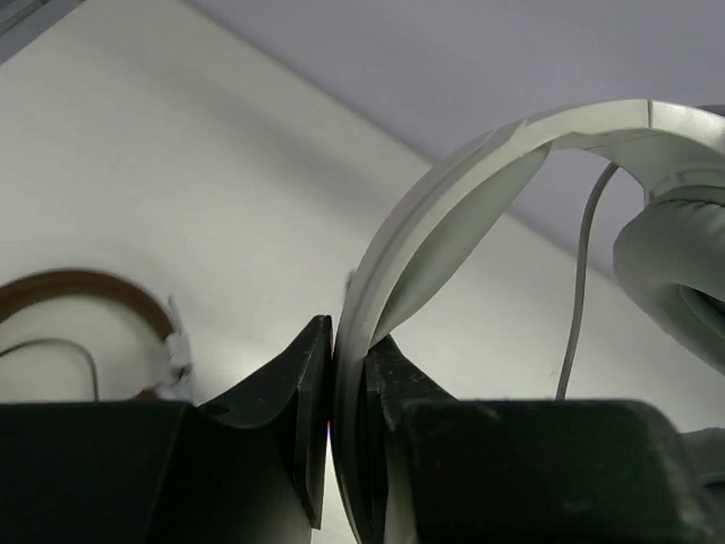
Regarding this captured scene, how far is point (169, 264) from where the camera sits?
0.39m

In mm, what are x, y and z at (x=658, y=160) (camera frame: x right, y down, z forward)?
(81, -32, 121)

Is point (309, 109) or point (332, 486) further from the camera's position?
point (309, 109)

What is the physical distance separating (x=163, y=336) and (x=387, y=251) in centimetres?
28.2

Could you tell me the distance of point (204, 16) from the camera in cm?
50.1

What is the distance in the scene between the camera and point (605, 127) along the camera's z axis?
0.11 meters

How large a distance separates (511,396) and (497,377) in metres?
0.03

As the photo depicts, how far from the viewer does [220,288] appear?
0.40 meters

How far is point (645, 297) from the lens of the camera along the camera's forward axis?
15.7 cm

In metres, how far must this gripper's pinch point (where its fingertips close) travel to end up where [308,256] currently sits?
0.31

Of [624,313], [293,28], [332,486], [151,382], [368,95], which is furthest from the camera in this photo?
[624,313]

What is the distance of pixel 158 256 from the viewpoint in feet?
1.26

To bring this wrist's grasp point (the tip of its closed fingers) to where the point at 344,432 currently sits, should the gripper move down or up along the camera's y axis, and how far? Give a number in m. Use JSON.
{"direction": "down", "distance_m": 0.022}

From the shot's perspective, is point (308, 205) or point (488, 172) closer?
point (488, 172)

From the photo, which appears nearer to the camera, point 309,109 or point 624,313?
point 309,109

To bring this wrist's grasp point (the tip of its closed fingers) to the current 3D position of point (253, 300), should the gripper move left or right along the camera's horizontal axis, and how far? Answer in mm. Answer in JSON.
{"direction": "left", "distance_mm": 98}

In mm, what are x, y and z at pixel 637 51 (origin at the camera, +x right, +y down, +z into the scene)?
(251, -209, 405)

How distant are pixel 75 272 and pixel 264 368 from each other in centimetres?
29.7

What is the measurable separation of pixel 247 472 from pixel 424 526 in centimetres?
2.9

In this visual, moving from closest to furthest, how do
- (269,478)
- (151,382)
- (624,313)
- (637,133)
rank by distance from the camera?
(269,478), (637,133), (151,382), (624,313)

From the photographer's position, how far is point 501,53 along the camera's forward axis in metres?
0.44

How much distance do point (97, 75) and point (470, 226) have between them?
0.45 m

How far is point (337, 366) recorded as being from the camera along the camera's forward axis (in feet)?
0.37

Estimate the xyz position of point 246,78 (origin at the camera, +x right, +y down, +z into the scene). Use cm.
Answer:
(-13.6, -22.8, 50.2)

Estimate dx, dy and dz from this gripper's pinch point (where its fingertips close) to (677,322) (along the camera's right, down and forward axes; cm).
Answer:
(11.5, -0.1, 0.4)

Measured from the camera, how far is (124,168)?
0.40 meters

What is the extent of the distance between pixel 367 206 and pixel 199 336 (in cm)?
23.8
